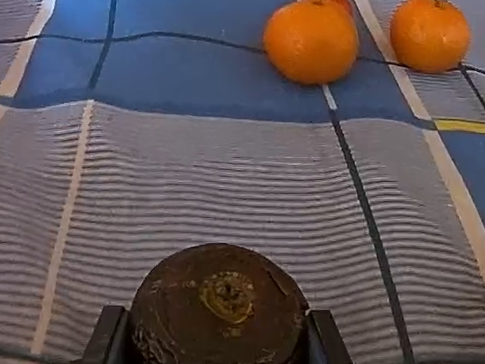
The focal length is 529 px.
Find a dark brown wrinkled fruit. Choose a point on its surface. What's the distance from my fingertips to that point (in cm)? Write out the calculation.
Where the fingertips would meet: at (213, 320), depth ~ 13.1 cm
Dark brown wrinkled fruit: at (217, 330), depth ~ 10.6 cm
Forward = object depth - fingertip depth = 10.6 - 13.1 = -2.5 cm
Right of the fingertips ~ 0.1 cm
Down from the fingertips ~ -0.4 cm
Total distance = sqrt(forward**2 + right**2 + down**2) = sqrt((-2.5)**2 + 0.1**2 + (-0.4)**2) = 2.5 cm
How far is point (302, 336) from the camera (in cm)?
10.9
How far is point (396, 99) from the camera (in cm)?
21.6
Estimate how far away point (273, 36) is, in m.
0.210
